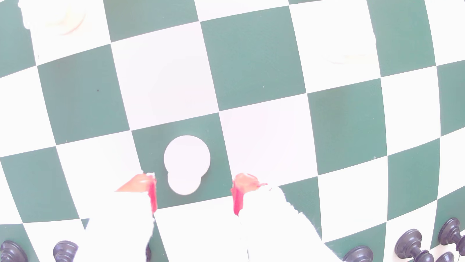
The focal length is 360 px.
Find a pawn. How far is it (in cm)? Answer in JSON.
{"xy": [186, 162], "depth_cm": 14.4}
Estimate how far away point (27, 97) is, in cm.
14.6
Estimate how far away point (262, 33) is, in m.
0.139
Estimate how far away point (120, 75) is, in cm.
14.3
